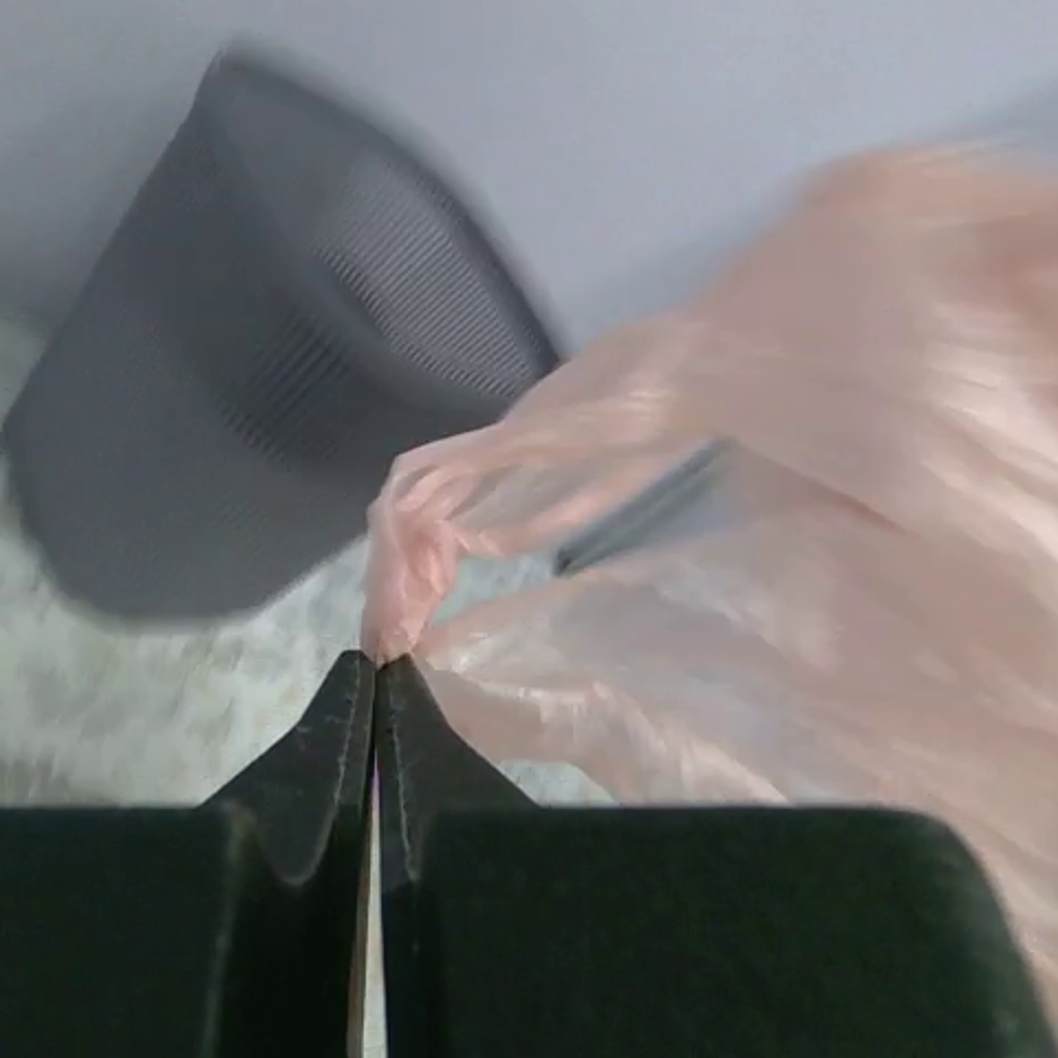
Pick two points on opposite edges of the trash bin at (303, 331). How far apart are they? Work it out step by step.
Real size ≈ 36.7 cm
Opposite edges: (23, 520), (433, 172)
Size in pixels = √((433 − 23)² + (520 − 172)²) = 538 px
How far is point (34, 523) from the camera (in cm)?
61.2
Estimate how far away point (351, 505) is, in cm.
56.8
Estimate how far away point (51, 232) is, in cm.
69.8
